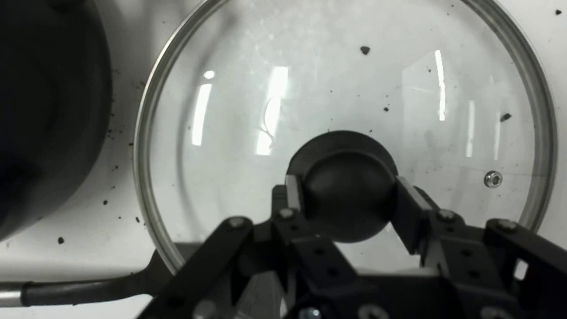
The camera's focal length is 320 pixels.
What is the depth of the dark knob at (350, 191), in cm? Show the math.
Actual size ≈ 5.8 cm
Endpoints: (325, 133), (371, 237)
Apparent size = sqrt((371 - 325)^2 + (237 - 133)^2) = 114 px
Depth = focal length * actual size / apparent size = 320 * 5.8 / 114 = 16.3 cm
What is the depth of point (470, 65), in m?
0.20
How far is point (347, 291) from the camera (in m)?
0.08
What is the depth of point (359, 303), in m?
0.07
